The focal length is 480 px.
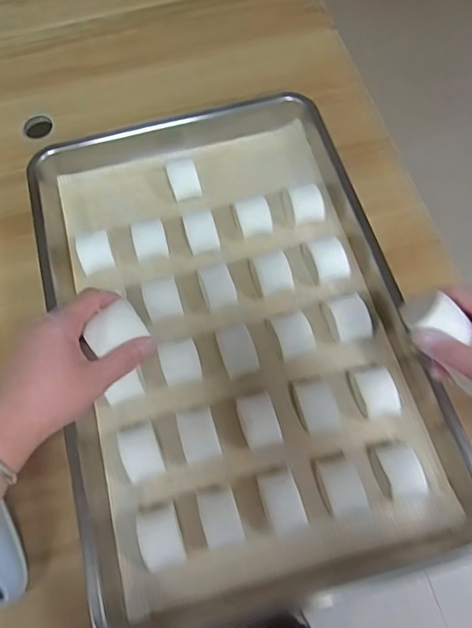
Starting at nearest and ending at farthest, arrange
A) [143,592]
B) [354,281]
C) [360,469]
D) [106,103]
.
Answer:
[143,592], [360,469], [354,281], [106,103]

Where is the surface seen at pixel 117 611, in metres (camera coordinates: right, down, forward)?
(-0.113, 0.285, 0.454)

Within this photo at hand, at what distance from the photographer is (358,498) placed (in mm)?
488

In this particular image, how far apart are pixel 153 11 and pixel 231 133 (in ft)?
1.002

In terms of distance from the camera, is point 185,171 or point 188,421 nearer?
point 188,421

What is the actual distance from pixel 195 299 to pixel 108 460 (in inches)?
8.51

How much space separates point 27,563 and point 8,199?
0.483m

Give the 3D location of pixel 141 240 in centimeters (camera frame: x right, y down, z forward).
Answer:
(-11.9, -9.2, 60.2)

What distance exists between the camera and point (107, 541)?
49.0cm

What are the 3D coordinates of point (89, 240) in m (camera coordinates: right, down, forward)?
(-0.181, -0.092, 0.590)

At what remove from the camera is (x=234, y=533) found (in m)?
0.477

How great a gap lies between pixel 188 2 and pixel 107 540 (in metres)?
0.832

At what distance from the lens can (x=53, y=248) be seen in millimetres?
620

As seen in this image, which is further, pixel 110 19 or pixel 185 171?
pixel 110 19

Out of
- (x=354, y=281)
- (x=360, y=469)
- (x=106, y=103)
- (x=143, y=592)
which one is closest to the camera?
(x=143, y=592)

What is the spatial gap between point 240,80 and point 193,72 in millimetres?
80

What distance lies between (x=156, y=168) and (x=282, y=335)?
30.4cm

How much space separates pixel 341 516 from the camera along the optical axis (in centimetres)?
49.0

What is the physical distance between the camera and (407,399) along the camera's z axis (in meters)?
0.541

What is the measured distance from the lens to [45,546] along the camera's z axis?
0.513 metres

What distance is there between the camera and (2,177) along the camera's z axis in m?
0.702

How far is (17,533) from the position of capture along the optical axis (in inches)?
19.55

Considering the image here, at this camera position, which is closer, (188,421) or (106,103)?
(188,421)
